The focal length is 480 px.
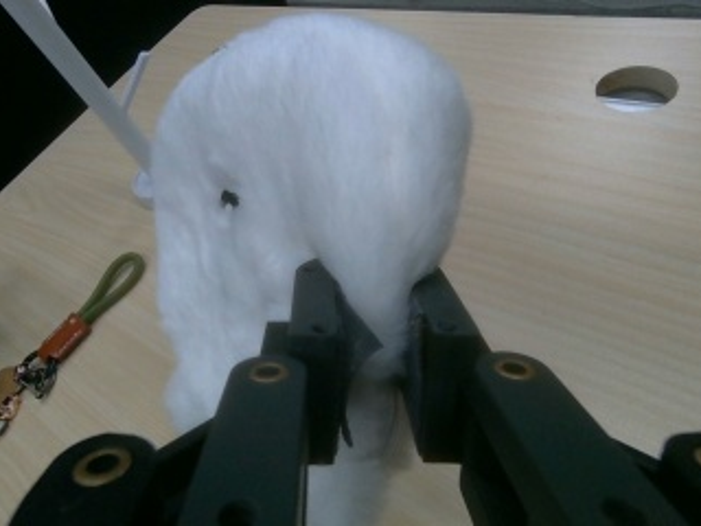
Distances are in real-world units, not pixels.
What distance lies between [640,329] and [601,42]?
0.807 ft

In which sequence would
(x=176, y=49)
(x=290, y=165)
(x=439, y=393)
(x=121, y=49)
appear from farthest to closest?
(x=121, y=49)
(x=176, y=49)
(x=290, y=165)
(x=439, y=393)

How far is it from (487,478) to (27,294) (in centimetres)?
44.1

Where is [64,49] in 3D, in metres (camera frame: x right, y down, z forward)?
(-0.195, -0.146, 0.311)

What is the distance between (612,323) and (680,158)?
0.12 m

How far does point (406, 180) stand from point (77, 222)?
1.428 feet

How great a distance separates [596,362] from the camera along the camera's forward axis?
249mm

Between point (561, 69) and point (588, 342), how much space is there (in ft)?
0.75

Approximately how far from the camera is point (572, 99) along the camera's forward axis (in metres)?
0.35

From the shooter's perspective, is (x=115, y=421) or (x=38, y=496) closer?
(x=38, y=496)

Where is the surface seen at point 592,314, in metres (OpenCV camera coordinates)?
(0.130, 0.028, 0.263)

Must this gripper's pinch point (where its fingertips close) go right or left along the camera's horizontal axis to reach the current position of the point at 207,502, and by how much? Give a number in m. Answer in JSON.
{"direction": "left", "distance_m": 0.016}

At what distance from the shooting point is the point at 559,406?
0.06m

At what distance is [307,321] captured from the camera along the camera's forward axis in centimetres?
7.9

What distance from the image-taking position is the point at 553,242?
0.29m

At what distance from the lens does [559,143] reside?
1.099 ft

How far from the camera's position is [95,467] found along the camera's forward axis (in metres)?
0.06

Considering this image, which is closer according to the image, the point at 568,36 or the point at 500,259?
the point at 500,259

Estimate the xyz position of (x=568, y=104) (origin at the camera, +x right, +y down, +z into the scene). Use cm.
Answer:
(15.7, -11.5, 35.3)

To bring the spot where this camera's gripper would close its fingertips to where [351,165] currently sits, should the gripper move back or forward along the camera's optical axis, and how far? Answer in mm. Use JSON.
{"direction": "back", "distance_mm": 22}

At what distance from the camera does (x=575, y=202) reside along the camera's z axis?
1.002 ft

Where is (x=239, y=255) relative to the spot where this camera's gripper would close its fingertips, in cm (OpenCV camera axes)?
(-3.4, -0.9, 2.4)

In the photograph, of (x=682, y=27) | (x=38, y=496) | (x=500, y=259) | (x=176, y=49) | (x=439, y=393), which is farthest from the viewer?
(x=176, y=49)

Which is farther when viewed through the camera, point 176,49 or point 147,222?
point 176,49

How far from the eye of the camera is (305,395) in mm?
66

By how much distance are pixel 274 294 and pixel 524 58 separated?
0.36m

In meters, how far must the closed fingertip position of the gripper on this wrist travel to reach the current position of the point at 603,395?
0.19
